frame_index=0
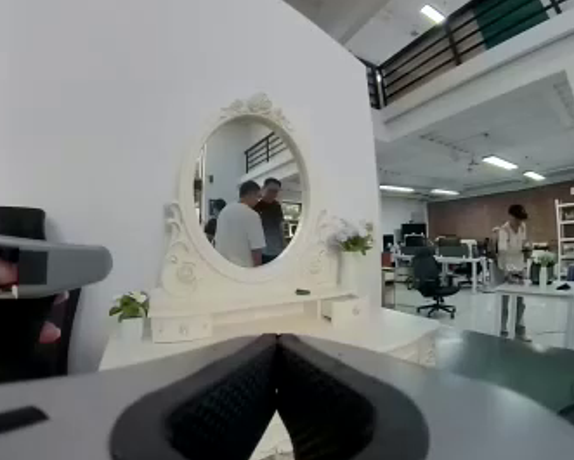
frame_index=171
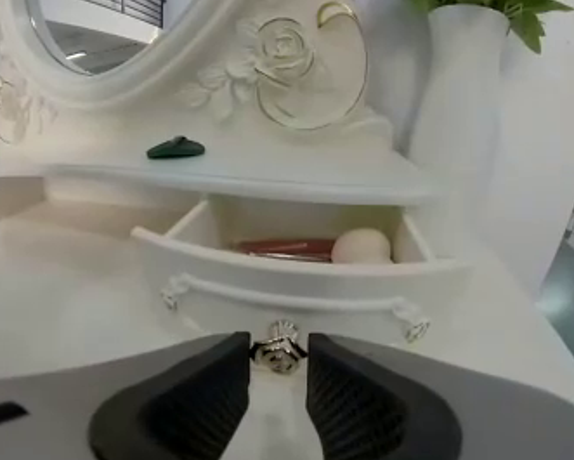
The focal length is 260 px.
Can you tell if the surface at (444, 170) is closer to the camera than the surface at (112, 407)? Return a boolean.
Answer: false
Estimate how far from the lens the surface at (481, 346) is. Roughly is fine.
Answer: 17 centimeters
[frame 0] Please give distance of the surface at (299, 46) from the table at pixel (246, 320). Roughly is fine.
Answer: 124 centimeters
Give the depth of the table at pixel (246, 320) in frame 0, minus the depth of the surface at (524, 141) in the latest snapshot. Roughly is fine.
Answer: 64 centimeters
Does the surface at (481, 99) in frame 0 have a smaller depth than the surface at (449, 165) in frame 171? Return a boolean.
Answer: false
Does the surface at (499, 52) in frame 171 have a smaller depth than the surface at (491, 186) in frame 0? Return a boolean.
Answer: true
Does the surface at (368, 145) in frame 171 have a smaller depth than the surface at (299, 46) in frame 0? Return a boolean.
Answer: true
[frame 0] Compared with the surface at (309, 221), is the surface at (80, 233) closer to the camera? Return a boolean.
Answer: true
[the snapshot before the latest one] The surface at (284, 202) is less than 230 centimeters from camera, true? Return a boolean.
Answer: true
